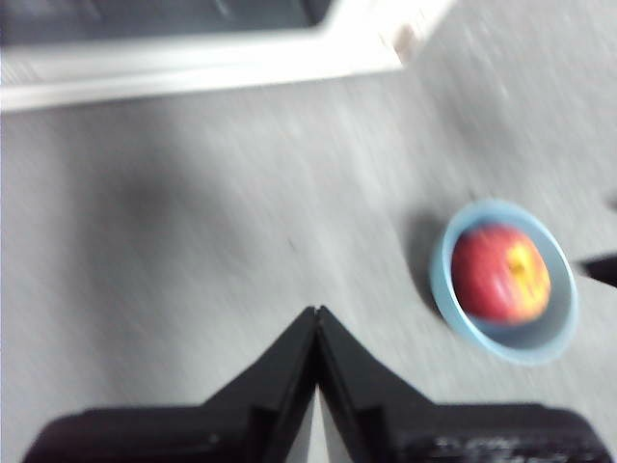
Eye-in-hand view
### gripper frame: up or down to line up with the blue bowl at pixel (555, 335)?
Down

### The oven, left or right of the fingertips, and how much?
Left: 3.0 inches

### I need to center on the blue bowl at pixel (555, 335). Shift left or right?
Right

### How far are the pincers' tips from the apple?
10.1 inches

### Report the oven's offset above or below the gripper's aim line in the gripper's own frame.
Up: 3.1 inches

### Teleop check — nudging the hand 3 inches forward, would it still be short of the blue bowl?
Yes

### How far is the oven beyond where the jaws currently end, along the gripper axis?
9.6 inches

